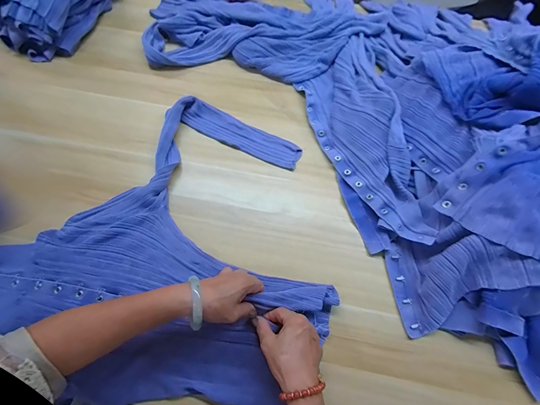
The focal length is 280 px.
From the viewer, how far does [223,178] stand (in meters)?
0.562

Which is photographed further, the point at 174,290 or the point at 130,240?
the point at 130,240

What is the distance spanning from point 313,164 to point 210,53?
381 millimetres

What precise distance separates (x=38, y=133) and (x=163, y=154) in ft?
0.947

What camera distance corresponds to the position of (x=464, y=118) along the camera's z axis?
52.4cm

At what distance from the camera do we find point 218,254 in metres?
0.481

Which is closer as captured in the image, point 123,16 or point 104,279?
point 104,279

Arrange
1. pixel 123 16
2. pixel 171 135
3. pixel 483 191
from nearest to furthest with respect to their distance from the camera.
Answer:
pixel 483 191 < pixel 171 135 < pixel 123 16

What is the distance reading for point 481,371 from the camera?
1.424ft

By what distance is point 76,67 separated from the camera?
25.84 inches

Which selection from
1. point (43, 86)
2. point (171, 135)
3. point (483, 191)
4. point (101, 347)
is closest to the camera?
point (101, 347)

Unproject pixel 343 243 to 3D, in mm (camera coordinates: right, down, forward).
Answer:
(130, 75, 514)

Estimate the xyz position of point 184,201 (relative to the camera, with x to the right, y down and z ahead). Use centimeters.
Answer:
(-16.5, -0.1, 53.2)

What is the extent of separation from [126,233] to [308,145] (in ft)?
1.295

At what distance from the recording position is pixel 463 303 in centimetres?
46.0

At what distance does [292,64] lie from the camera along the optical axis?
2.237 ft

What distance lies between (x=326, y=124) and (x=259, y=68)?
0.688 feet

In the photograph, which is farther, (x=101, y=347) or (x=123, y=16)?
(x=123, y=16)

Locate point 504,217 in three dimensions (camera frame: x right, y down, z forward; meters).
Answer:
(0.335, 0.022, 0.430)

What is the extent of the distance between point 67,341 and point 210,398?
0.207 metres

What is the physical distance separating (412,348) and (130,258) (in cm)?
47.7

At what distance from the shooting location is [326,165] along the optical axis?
0.580 metres

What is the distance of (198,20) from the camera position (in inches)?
27.26
